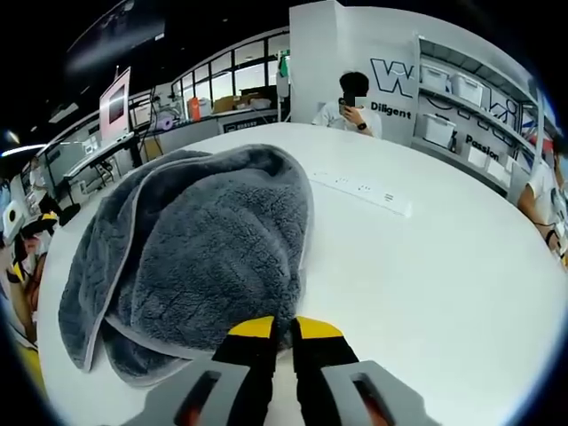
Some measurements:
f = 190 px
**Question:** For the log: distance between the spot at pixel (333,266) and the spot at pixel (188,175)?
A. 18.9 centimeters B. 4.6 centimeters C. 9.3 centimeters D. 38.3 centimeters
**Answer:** A.

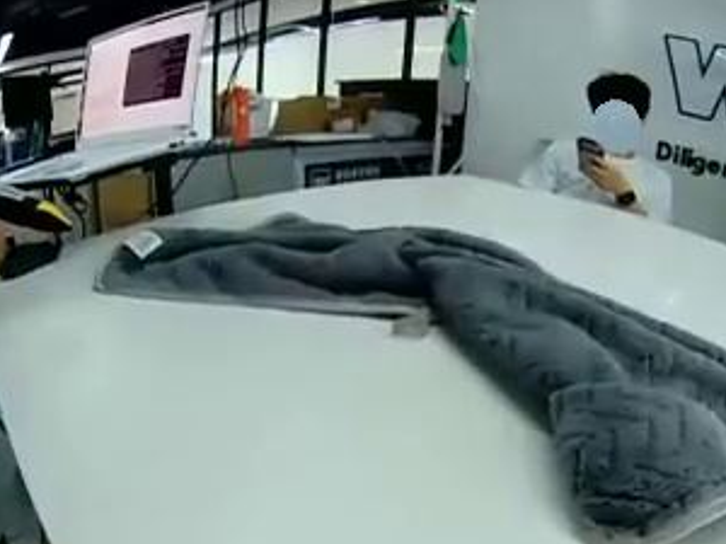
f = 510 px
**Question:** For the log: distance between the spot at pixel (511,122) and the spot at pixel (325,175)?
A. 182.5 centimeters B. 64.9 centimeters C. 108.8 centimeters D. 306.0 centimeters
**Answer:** C.

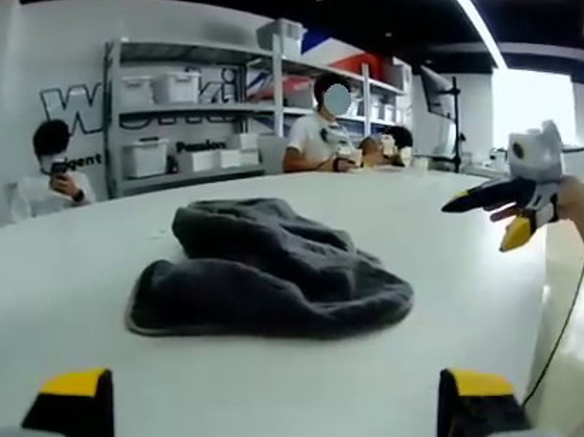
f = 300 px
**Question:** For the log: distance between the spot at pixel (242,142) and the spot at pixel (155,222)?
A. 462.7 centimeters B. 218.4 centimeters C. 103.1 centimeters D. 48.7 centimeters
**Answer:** B.

